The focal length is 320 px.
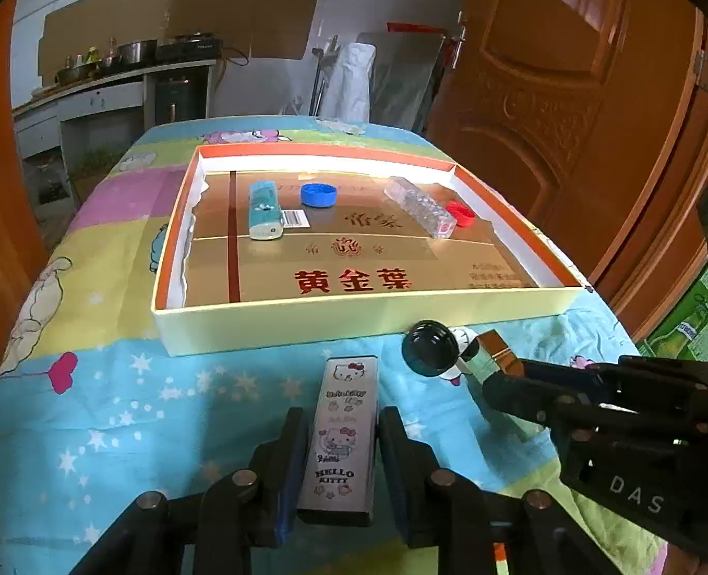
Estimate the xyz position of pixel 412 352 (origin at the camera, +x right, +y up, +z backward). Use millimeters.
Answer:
(30, -32, -159)

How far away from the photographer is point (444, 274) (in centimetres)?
22.9

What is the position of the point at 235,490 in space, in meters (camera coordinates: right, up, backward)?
(-0.029, -0.049, -0.063)

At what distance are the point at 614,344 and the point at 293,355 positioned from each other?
11.61 inches

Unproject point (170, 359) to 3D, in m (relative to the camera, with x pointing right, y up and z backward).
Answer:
(-0.089, -0.032, -0.134)

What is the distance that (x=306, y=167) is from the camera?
1.046 feet

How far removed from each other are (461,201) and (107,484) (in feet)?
1.271

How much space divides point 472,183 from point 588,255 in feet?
1.260

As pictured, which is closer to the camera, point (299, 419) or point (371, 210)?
point (299, 419)

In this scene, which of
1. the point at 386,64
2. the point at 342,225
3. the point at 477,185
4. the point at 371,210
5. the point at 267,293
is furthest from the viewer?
the point at 386,64

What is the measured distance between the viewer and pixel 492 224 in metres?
0.315

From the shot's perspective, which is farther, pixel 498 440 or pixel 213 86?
pixel 213 86

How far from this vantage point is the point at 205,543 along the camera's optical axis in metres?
0.045

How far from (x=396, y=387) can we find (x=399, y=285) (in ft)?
0.249

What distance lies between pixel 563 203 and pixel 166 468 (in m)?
0.760

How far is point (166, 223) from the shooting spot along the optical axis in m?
0.217

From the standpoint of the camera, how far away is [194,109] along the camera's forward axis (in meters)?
1.293

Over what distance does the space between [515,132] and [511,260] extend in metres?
0.622

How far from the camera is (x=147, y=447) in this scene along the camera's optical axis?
0.100 metres

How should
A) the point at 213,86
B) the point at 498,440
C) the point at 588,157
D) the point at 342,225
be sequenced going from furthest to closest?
the point at 213,86 > the point at 588,157 > the point at 342,225 > the point at 498,440

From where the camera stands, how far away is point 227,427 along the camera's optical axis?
11.8 centimetres

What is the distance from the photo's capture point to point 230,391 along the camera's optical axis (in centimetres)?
13.1

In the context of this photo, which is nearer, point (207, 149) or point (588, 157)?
point (207, 149)
